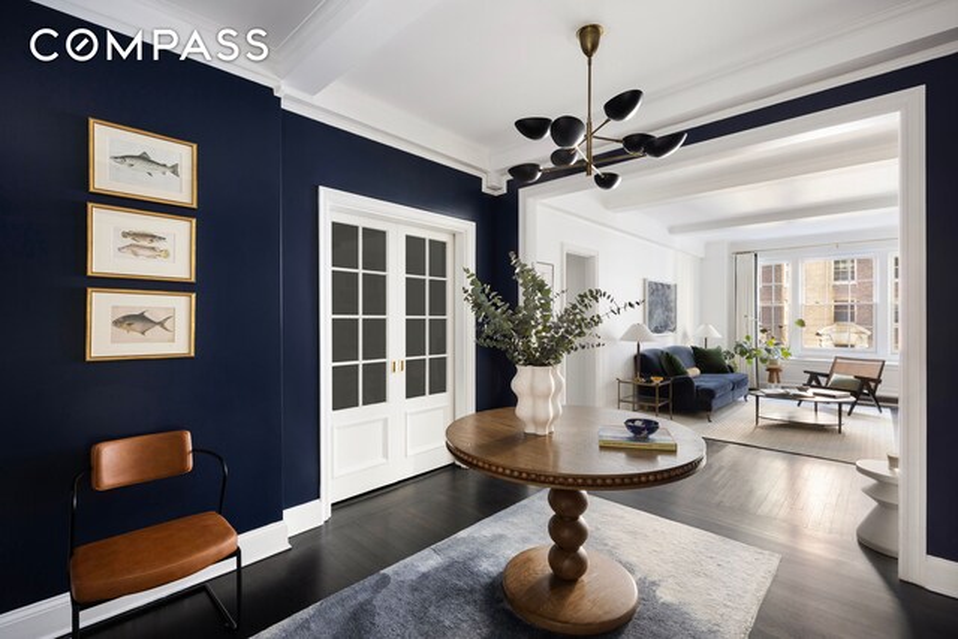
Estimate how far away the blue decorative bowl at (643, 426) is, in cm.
194.6
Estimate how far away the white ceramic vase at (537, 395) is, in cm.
204.3
